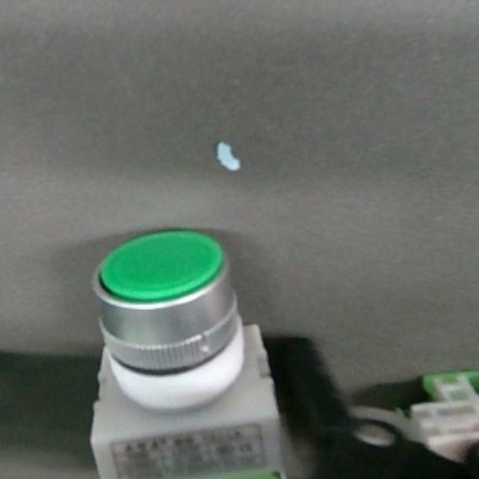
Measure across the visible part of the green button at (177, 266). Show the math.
True size ~ 2.4 cm
Edges: (101, 266), (222, 266)
Size in pixels = 222 - 101 = 121 px
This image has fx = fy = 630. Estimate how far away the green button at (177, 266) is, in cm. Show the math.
Depth = focal length * true size / size in pixels = 630 * 2.4 / 121 = 12.5 cm
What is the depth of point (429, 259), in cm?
14.1
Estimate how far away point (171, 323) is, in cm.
11.7
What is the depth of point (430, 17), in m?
0.123
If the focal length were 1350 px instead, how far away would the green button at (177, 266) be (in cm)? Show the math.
Depth = focal length * true size / size in pixels = 1350 * 2.4 / 121 = 26.8 cm
